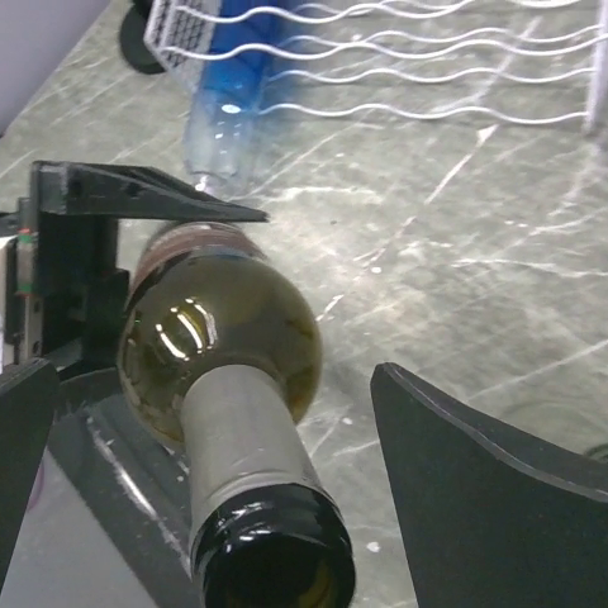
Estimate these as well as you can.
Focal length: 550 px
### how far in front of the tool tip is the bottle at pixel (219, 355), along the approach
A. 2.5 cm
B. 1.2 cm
B

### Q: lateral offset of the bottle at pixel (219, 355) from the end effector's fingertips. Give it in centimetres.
Right: 0.2 cm

